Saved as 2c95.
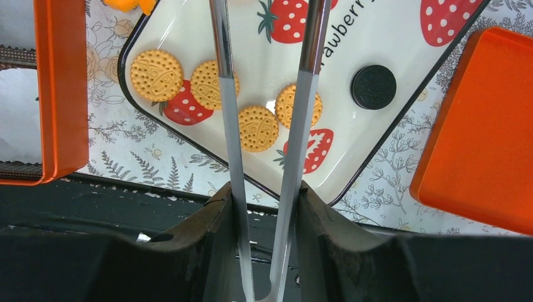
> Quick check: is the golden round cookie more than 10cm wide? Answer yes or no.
no
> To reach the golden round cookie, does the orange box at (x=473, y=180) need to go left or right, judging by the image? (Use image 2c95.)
left
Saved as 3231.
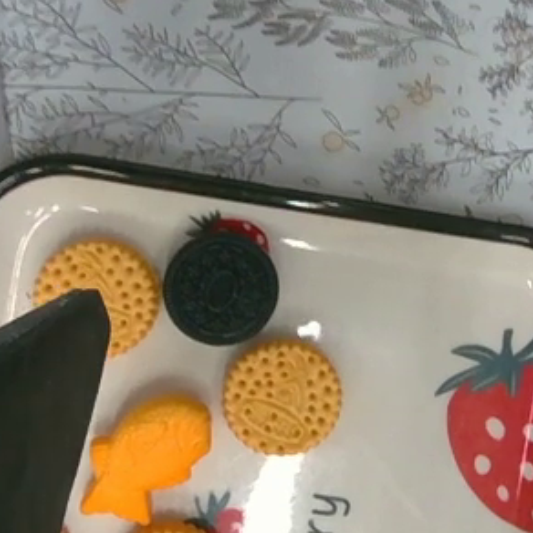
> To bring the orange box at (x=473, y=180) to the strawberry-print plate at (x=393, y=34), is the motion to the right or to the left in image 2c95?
left
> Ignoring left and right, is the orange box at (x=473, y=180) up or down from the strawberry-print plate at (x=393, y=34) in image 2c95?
down
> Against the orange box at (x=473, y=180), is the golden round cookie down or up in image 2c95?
up
